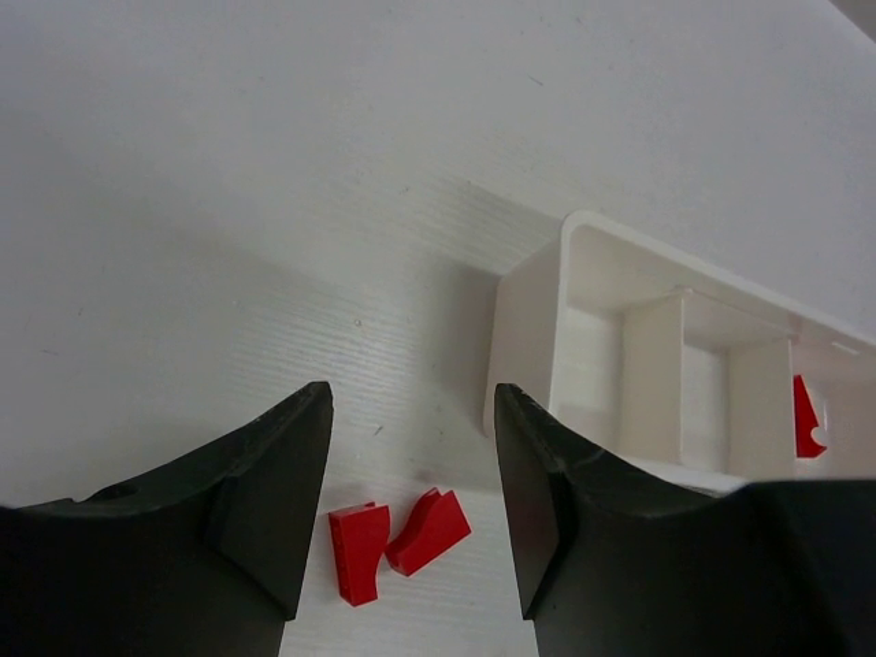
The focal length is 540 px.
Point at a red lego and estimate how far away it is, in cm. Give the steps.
Position in the image: (435, 526)
Edge pixels: (387, 557), (459, 505)
Size in the image = √((459 - 387)² + (557 - 505)²) = 89 px
Real size ≈ 3.4 cm
Distance from the camera = focal length × real size / size in the image = 540 × 3.4 / 89 = 20.6 cm
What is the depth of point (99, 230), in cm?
18.6
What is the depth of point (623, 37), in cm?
34.1
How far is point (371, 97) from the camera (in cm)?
24.7
